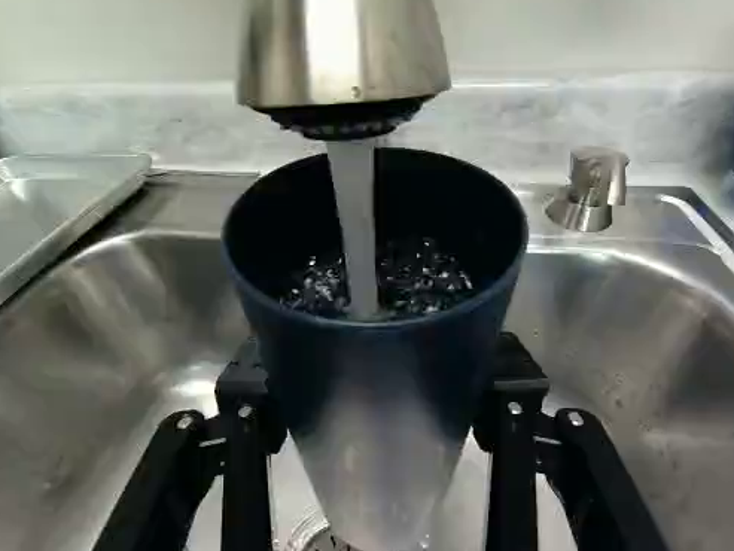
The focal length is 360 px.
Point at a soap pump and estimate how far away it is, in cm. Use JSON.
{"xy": [591, 189], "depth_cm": 28.9}
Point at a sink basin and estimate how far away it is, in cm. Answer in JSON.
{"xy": [21, 405], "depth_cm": 27.7}
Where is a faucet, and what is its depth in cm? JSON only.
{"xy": [344, 11], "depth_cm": 7.1}
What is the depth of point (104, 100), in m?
0.400
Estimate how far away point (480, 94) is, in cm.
34.5
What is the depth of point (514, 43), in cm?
33.7
